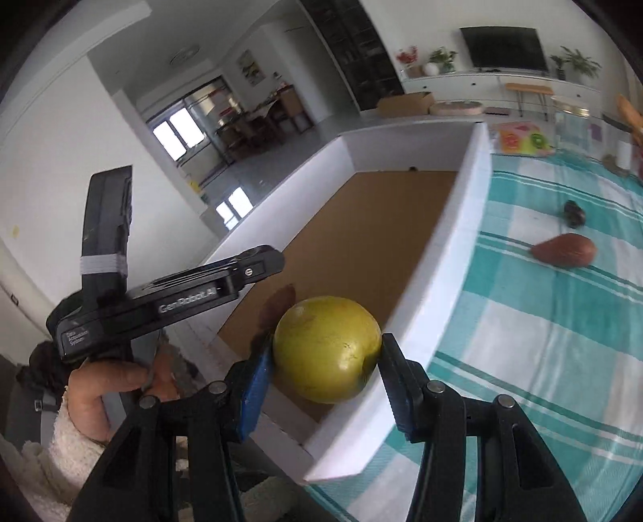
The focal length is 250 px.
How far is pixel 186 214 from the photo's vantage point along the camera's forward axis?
5.400 feet

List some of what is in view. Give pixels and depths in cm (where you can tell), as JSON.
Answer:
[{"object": "blue checked tablecloth", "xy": [543, 321]}, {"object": "round yellow-green fruit", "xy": [326, 349], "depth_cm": 9.3}, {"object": "sweet potato", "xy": [565, 250]}]

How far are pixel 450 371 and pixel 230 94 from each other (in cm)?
588.9

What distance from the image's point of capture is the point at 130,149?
115.6 centimetres

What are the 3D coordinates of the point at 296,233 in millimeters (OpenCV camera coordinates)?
(-50, -77, 430)

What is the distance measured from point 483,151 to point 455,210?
16.7 cm

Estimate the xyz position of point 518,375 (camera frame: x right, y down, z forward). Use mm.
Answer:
(168, 86, 153)

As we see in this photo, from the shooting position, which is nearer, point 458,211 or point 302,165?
point 458,211

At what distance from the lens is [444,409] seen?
0.06 m

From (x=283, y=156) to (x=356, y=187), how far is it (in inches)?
116.02

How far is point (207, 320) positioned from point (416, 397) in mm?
333

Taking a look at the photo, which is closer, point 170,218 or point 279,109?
point 170,218

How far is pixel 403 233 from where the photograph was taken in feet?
1.05

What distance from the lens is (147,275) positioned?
154.5 cm

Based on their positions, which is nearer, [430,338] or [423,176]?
[430,338]

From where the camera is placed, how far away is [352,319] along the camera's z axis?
0.10m

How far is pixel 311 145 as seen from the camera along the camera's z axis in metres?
2.78

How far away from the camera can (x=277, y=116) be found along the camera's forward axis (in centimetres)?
336.8
